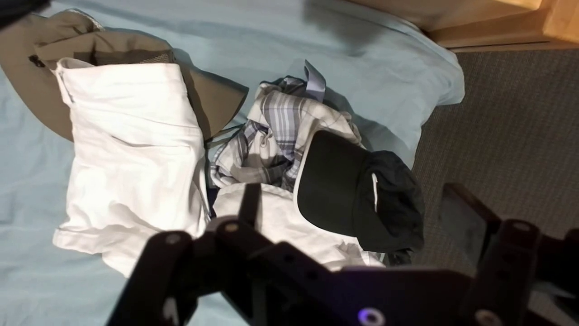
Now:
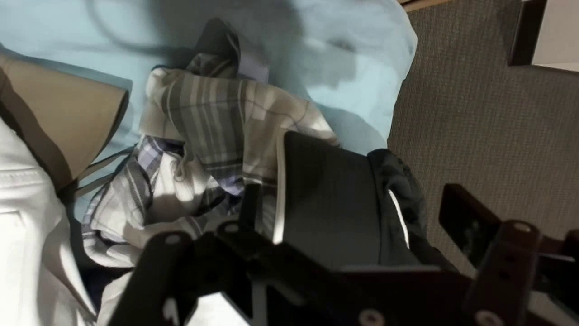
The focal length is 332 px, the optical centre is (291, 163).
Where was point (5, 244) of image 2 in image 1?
[181, 161]
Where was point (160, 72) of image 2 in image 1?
[264, 85]
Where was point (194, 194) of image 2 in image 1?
[269, 156]
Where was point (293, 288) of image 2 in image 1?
on the gripper
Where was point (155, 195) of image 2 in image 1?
[249, 153]
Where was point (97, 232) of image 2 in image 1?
[218, 167]
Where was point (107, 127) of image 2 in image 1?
[232, 112]
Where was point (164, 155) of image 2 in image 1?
[258, 131]
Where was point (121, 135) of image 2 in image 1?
[238, 117]
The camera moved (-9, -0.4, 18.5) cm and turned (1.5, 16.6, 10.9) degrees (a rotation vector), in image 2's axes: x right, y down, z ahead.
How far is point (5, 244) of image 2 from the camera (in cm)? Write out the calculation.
In image 1: (181, 161)
Lens distortion: small
Without the rotation = (181, 161) rotated by (-1.5, -16.6, -10.9) degrees = (62, 204)
Disparity in x = 62 - 5 = 57 px
Pixels from centre = 62 - 291 = -229 px
Depth = (focal length * move right - pixels from centre * move ahead) / disparity = (332 * (-9) - (-229) * 18.5) / 57 = (-2988 - (-4236.5)) / 57 = 1248.5 / 57 = 21.9 cm
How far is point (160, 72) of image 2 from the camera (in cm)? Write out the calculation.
In image 1: (264, 85)
Lens distortion: small
Without the rotation = (264, 85) rotated by (-1.5, -16.6, -10.9) degrees = (148, 105)
Disparity in y = 105 - 72 = 33 px
Pixels from centre = 105 - 163 = -58 px
Depth = (focal length * move down - pixels from centre * move ahead) / disparity = (332 * (-0.4) - (-58) * 18.5) / 33 = (-132.8 - (-1073)) / 33 = 940.2 / 33 = 28.5 cm
